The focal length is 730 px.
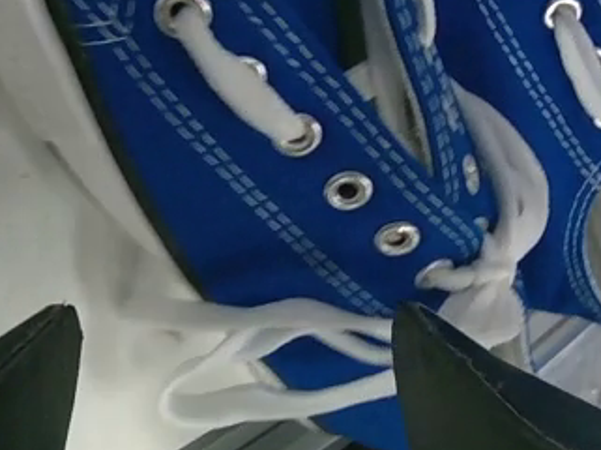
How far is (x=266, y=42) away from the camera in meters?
0.135

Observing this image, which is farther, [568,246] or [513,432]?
[568,246]

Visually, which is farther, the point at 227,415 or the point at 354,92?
the point at 227,415

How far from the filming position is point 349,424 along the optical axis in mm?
224

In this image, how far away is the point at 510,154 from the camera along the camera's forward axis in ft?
0.622

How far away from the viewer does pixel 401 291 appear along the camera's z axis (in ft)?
0.571

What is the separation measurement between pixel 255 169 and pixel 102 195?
35mm

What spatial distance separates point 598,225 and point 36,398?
19.7 cm

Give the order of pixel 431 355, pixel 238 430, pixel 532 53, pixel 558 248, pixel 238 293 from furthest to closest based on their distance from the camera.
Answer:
pixel 238 430 > pixel 558 248 > pixel 532 53 > pixel 238 293 > pixel 431 355

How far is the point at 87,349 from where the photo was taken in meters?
0.186

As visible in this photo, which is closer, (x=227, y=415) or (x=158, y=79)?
(x=158, y=79)

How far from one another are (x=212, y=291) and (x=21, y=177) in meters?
0.051

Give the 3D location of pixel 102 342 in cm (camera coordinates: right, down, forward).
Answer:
(-5.3, 3.1, 18.9)

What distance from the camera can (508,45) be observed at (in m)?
0.199

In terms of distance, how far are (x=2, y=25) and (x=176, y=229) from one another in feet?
0.183

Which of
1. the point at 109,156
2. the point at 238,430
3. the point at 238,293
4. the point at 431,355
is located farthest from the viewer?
the point at 238,430

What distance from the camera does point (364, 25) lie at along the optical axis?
0.484 ft

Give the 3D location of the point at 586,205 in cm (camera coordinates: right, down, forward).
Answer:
(8.7, -0.6, 23.2)

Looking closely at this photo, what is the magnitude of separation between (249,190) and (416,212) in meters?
0.037

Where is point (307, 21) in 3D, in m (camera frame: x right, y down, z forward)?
(0.001, -0.039, 0.141)

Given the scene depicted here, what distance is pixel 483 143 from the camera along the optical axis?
0.617 ft

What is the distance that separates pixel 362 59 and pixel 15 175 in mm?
78

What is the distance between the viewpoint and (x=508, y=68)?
0.203 metres
